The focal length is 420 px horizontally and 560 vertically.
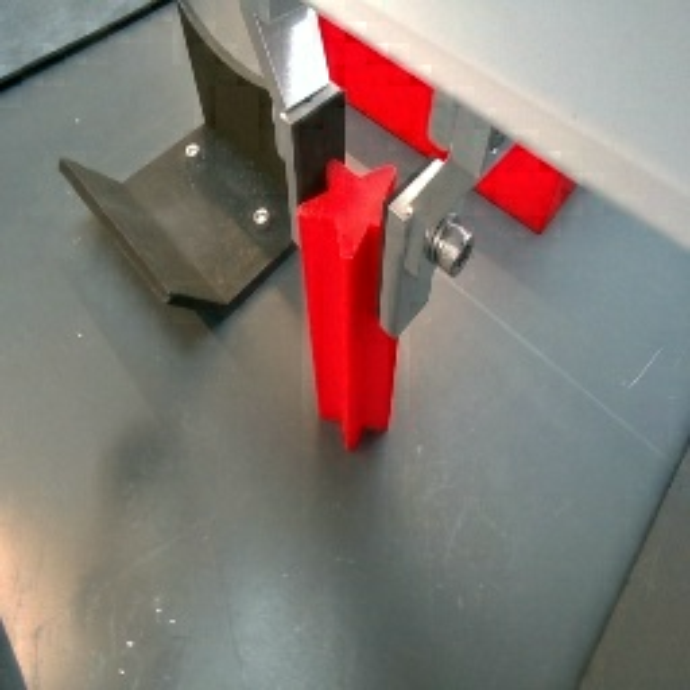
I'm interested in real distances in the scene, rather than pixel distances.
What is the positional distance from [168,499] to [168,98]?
25.8cm

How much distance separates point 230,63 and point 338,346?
168 mm

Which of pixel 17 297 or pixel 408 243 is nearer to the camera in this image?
pixel 408 243

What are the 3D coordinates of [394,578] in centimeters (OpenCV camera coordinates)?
(2.4, 7.4, 17.8)

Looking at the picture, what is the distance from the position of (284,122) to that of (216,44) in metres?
0.165

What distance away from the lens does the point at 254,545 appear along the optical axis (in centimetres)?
18.5

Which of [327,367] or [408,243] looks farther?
[327,367]

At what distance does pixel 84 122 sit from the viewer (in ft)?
1.082

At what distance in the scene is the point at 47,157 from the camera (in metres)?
0.313

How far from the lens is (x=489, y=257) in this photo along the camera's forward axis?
25.3 cm

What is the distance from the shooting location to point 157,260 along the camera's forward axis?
22.4 cm

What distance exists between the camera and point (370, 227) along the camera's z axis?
0.135 m

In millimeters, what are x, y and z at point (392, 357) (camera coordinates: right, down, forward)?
(22, 4, 173)

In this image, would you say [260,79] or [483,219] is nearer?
[260,79]

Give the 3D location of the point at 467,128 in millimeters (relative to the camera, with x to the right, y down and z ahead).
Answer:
(30, -38, 98)

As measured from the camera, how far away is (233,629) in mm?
171

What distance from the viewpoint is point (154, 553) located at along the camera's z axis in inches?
7.30

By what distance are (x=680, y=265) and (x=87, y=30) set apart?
19.05 inches

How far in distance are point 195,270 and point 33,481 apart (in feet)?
0.370

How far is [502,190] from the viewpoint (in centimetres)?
26.3

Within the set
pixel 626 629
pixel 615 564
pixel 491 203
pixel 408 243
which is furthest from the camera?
pixel 491 203

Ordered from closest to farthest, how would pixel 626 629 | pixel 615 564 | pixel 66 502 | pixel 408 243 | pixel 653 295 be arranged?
1. pixel 408 243
2. pixel 626 629
3. pixel 615 564
4. pixel 66 502
5. pixel 653 295

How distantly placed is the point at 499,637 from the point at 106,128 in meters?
0.363
